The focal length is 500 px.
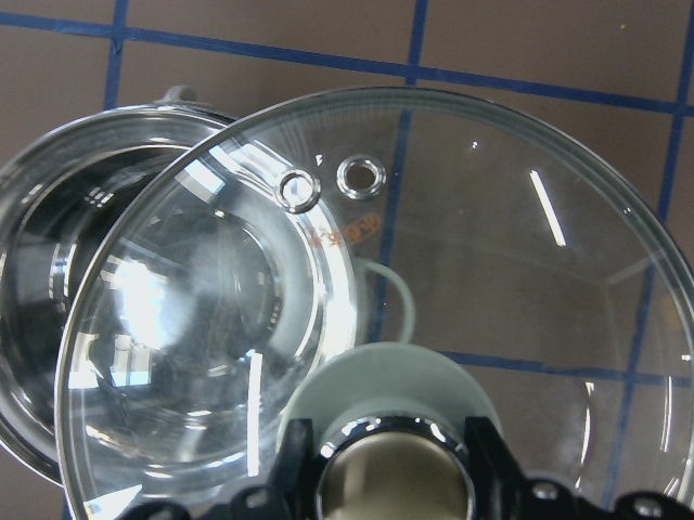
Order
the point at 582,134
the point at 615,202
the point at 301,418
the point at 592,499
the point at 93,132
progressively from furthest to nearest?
the point at 582,134
the point at 592,499
the point at 93,132
the point at 615,202
the point at 301,418

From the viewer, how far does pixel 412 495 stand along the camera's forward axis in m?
0.129

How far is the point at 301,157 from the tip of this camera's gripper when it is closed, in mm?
111

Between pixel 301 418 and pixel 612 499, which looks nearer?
pixel 301 418

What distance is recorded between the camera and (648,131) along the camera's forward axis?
1.413 feet

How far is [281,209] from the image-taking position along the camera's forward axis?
0.719 ft

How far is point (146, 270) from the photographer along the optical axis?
200mm

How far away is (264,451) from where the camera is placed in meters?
0.263

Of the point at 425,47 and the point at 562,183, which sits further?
the point at 425,47

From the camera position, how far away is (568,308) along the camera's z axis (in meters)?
0.405

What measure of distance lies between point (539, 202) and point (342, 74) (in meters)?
0.265

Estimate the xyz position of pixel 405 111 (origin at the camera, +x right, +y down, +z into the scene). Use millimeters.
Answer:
(20, -56, 193)

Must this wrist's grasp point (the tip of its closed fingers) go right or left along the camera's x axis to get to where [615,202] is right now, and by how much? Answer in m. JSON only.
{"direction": "right", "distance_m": 0.087}

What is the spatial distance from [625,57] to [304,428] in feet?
1.413

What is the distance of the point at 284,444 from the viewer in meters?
0.138

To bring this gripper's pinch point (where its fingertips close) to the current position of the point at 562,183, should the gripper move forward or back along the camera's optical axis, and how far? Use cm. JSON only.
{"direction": "forward", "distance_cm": 3.3}

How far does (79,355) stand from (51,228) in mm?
165

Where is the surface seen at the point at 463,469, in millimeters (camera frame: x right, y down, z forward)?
(29, 57, 133)

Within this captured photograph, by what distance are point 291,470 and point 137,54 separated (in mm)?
393

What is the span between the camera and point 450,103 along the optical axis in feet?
0.630

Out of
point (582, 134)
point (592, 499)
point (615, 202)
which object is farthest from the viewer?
point (582, 134)

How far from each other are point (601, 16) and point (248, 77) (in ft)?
0.986

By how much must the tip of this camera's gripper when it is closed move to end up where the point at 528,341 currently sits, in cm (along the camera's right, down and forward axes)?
(13.1, 0.9, 24.6)

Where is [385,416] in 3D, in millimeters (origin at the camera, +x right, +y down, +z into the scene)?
(9, 44, 139)

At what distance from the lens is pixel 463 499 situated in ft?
0.427

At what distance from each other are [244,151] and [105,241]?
0.207ft

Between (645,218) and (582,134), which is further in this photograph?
(582,134)
